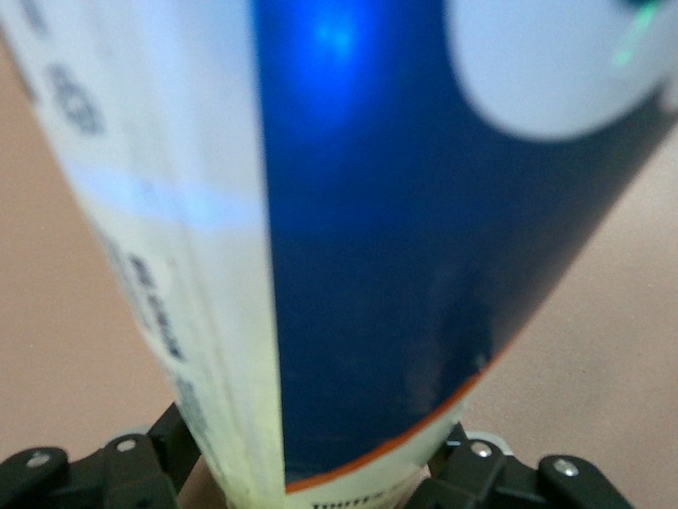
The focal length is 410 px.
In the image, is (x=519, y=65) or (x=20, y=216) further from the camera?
(x=20, y=216)

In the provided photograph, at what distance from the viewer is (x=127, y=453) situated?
0.106 m

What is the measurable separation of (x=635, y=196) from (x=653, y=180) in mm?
36

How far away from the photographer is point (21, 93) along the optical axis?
0.312 m

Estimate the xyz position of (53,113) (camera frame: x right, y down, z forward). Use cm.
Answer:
(-4.8, -2.4, 6.8)

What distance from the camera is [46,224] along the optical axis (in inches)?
8.89

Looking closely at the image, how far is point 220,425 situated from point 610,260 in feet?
0.863

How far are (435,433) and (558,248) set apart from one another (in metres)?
0.107

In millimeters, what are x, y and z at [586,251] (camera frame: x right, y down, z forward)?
(155, -5, 260)

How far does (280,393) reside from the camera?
0.229ft

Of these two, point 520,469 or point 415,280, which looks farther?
point 520,469

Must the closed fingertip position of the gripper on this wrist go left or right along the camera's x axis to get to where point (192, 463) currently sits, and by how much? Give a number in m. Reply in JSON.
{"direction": "left", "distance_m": 0.039}

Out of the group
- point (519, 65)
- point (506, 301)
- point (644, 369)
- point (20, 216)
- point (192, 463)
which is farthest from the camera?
point (20, 216)

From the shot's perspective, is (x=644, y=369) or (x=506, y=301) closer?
(x=506, y=301)

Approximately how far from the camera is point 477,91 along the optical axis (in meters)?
0.045

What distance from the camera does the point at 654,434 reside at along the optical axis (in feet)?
0.597

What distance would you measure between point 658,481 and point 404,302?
18.3cm

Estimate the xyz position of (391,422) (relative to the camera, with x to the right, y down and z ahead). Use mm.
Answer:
(10, 32, 80)

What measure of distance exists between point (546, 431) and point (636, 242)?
0.166 meters

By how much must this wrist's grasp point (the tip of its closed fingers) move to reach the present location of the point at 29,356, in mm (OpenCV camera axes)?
(-124, -20, 10)

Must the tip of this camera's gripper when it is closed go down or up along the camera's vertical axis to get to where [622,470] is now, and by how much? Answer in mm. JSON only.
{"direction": "down", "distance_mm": 26}

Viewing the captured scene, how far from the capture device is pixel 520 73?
0.148 ft

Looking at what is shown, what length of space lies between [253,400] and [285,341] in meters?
0.017

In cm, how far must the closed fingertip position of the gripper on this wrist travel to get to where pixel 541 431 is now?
9.9

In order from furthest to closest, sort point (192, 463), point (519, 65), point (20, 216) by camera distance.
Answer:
point (20, 216), point (192, 463), point (519, 65)

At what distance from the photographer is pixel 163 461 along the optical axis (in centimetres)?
11.4

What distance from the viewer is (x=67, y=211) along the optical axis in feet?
0.767
